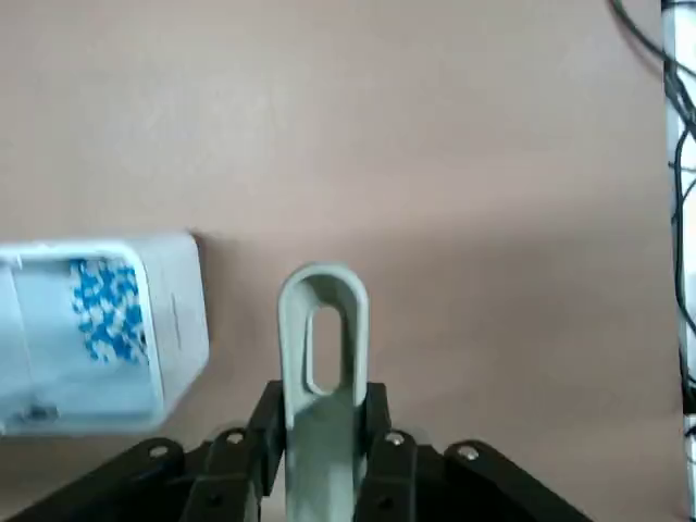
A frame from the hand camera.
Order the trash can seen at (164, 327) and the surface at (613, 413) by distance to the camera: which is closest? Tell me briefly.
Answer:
The trash can seen at (164, 327) is closer.
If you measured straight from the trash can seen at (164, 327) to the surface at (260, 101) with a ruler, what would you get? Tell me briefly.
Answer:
I'd say 22.0 cm.
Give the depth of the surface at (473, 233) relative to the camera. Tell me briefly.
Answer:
Somewhere near 41.2 cm.
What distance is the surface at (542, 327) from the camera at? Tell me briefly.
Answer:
It's about 43.0 cm away.
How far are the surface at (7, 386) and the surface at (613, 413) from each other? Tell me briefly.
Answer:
roughly 57.0 cm
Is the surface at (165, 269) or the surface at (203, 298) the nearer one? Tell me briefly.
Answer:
The surface at (165, 269) is the nearer one.
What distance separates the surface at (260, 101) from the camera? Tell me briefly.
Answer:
About 39.2 cm.
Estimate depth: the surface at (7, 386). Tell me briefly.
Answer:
Roughly 33.2 cm from the viewpoint.
